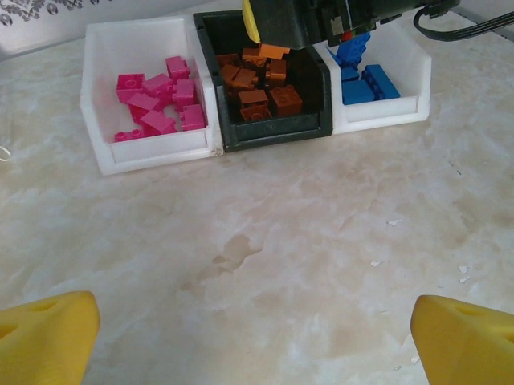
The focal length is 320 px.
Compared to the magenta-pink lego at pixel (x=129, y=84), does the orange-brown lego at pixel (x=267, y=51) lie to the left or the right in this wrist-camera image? right
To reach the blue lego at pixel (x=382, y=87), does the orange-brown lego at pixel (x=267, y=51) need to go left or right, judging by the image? right
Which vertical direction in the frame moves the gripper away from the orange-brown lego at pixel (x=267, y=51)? down
